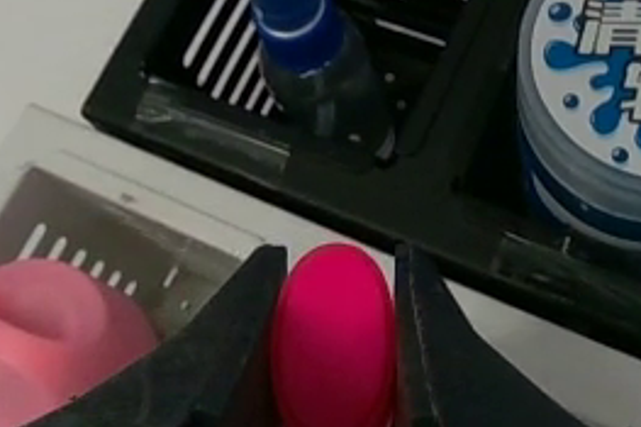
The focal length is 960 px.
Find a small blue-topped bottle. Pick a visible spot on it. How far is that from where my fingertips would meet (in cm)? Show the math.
Where the fingertips would meet: pixel (339, 274), depth ≈ 14.9 cm
Small blue-topped bottle: pixel (320, 74), depth ≈ 26.7 cm
Ahead = object depth - fingertip depth = 26.7 - 14.9 = 11.8 cm
Right of the fingertips ≈ -1.0 cm
Down from the fingertips ≈ -4.1 cm
Distance = √(ahead² + right² + down²) = √(11.8² + (-1.0)² + (-4.1)²) = 12.5 cm
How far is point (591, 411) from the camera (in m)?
0.205
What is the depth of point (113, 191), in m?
0.242
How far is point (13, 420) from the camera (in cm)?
20.6
